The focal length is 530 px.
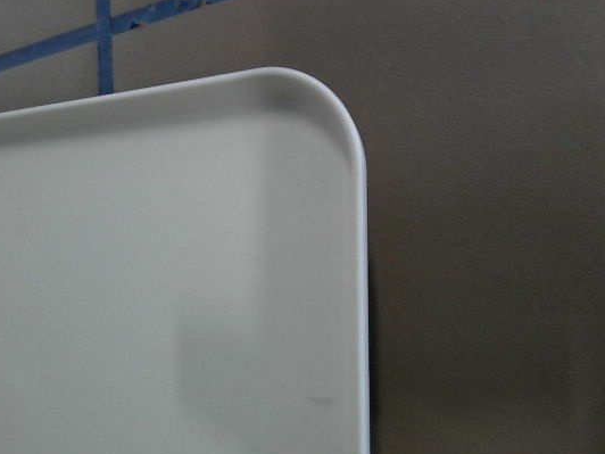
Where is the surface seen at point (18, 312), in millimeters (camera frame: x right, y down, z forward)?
(-127, 38, 239)

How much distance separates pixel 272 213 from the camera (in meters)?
0.20

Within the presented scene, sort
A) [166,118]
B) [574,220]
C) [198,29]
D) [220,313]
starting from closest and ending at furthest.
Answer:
1. [574,220]
2. [220,313]
3. [166,118]
4. [198,29]

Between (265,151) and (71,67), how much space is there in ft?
0.48

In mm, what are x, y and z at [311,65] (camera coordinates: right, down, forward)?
(4, -70, 226)

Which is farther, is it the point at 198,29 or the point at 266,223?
the point at 198,29

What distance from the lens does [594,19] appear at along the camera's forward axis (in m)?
0.18

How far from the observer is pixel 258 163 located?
0.680 ft

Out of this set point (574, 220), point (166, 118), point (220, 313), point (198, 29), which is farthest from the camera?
point (198, 29)

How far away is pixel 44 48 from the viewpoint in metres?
0.29

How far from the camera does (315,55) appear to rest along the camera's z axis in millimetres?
225

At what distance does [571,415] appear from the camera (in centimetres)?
17.8

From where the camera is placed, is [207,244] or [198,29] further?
[198,29]

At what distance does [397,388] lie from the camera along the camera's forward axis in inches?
7.97

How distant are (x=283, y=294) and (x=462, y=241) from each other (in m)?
0.07

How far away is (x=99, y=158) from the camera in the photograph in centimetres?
23.4

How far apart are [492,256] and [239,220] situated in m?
0.10

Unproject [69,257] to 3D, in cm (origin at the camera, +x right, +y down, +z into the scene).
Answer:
(-10.1, 1.3, 23.1)

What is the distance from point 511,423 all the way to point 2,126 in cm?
25.3

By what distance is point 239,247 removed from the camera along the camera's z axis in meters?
0.20

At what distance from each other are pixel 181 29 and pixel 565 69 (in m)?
0.17

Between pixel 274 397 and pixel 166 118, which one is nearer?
pixel 274 397

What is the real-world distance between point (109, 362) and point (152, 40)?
0.15 metres
